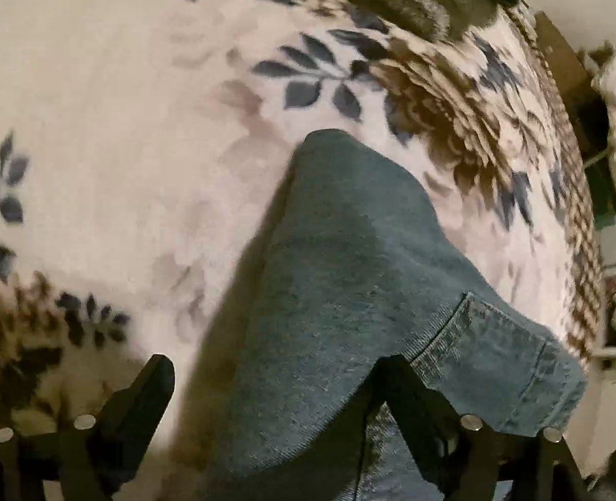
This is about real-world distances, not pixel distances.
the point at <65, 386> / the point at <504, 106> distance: 418 mm
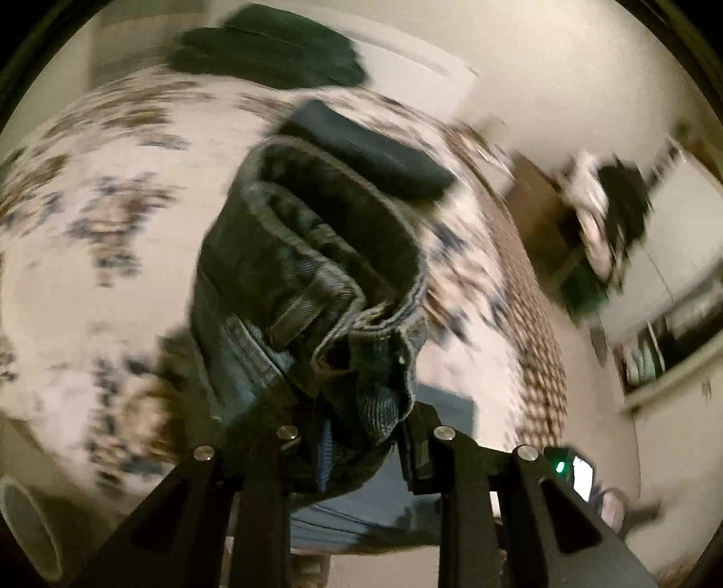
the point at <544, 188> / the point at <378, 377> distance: 1992 mm
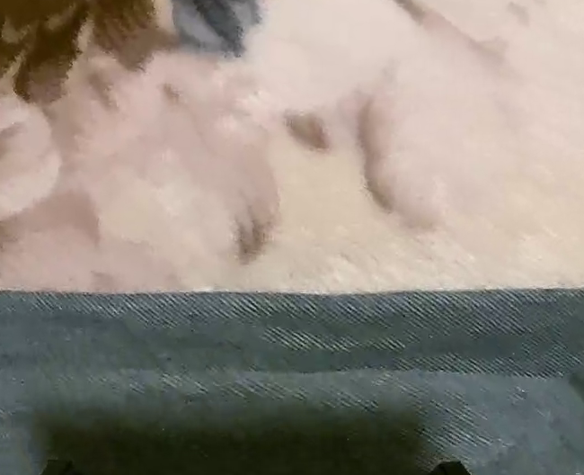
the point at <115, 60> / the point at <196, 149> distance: 40 mm
